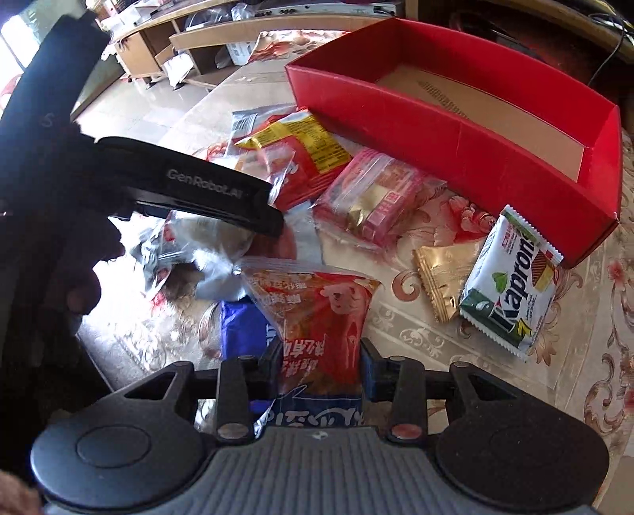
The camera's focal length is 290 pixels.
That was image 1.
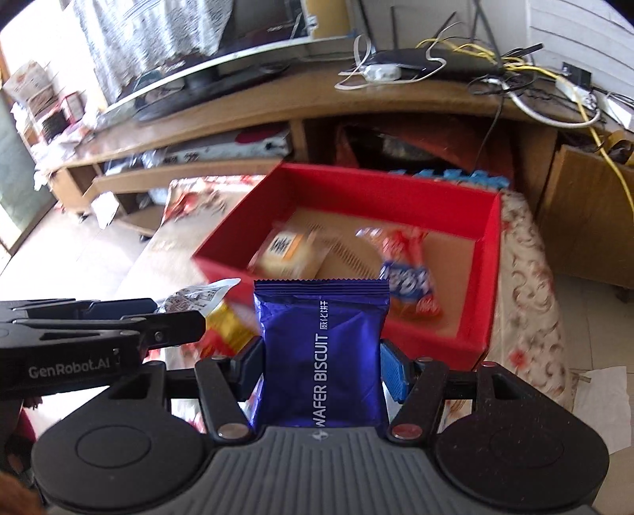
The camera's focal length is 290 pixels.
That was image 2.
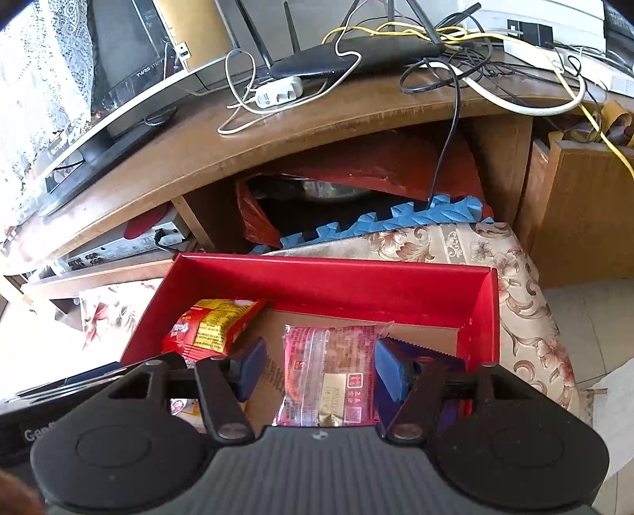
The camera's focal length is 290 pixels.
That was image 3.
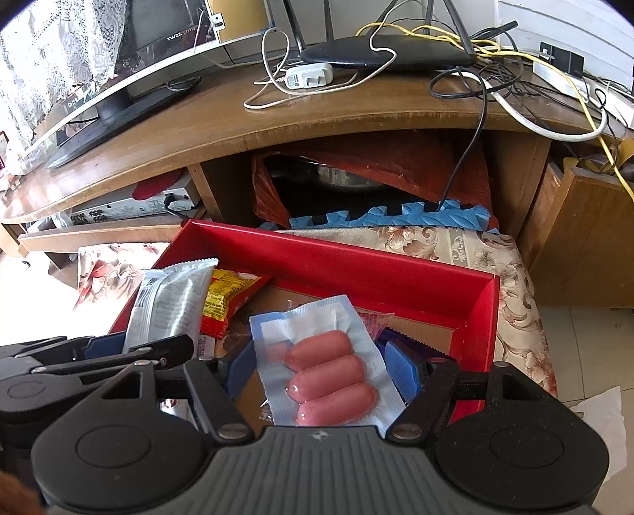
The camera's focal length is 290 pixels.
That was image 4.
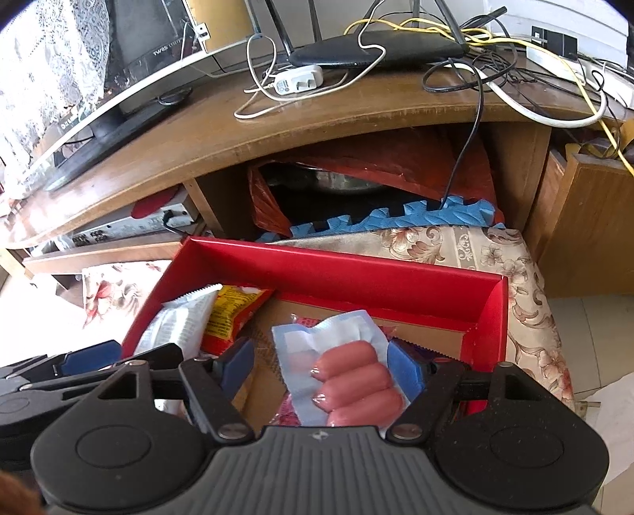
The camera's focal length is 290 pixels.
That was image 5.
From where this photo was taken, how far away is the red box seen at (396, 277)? The depth of the red box seen at (396, 277) is 20.4 centimetres.
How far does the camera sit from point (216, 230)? The distance from the camera to point (216, 230) is 35.8 centimetres.
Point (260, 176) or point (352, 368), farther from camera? Measured from the camera, the farther of point (260, 176) and point (352, 368) is point (260, 176).
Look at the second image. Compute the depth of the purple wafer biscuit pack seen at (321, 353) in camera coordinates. The camera sees the purple wafer biscuit pack seen at (321, 353) at a depth of 13.4 centimetres.
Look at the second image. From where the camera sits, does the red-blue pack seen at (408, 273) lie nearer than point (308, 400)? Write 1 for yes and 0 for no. 0
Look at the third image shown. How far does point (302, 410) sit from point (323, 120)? distance from point (323, 120) to point (302, 410) is roughly 22.7 centimetres
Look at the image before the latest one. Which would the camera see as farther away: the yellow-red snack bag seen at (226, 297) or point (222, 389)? In terms of distance to the camera, between the yellow-red snack bag seen at (226, 297) and point (222, 389) the larger belongs to the yellow-red snack bag seen at (226, 297).
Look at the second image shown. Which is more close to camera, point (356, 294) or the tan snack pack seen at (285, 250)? Between point (356, 294) and the tan snack pack seen at (285, 250), the one that comes first in depth is point (356, 294).
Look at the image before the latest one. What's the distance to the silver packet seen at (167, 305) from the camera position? The camera sees the silver packet seen at (167, 305) at a depth of 18.9 centimetres.
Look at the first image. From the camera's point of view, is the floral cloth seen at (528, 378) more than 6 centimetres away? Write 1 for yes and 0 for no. 1
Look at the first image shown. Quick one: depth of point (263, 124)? Relative to the camera, point (263, 124) sits at a depth of 24.0 centimetres.
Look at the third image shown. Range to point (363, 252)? Point (363, 252) is at a depth of 28.4 centimetres.
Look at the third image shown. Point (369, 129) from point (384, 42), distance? The distance from point (369, 129) to point (384, 42) is 20.1 centimetres.
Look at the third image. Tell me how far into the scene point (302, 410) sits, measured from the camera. The distance from the camera to point (302, 410) is 15.0 centimetres.
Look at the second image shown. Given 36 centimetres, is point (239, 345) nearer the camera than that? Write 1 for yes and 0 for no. 1
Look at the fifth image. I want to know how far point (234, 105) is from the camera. The distance between the lens and point (234, 105) is 32.7 centimetres.
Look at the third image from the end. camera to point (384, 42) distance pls The depth of point (384, 42) is 29.7 centimetres.
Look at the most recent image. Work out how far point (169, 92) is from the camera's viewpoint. Point (169, 92) appears at a camera distance of 52.4 centimetres.
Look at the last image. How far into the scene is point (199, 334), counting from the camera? The camera is separated from point (199, 334) by 20.0 centimetres.
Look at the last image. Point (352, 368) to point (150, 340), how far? Measured in 3D, the distance from point (352, 368) to point (150, 340) is 15.2 centimetres.
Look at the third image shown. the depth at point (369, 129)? Point (369, 129) sits 22.9 centimetres from the camera.
